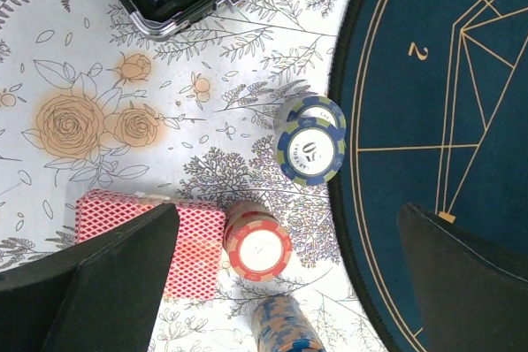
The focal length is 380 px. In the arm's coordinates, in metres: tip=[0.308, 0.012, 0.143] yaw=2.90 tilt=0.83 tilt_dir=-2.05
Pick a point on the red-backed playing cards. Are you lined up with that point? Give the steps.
Red-backed playing cards: pixel (193, 243)
Going straight down, the gripper lands at: (246, 170)
Gap right in the picture ~ -0.038 m
Gap up in the picture ~ -0.045 m
Picture right, in the arm's axes = (cos(yaw), sin(yaw)) = (cos(2.90), sin(2.90)) = (-0.971, 0.239)
Picture up, in the arm's axes = (-sin(yaw), cos(yaw)) = (-0.239, -0.971)
Move = gap right * picture right + gap up * picture up = -0.038 * (-0.971, 0.239) + (-0.045) * (-0.239, -0.971) = (0.048, 0.035) m
Target = tip + move = (0.308, 0.012) + (0.048, 0.035) = (0.356, 0.047) m
Distance to move = sqrt(0.048**2 + 0.035**2) = 0.059 m
Lined up (within 0.02 m)? 0.059 >= 0.02, so no
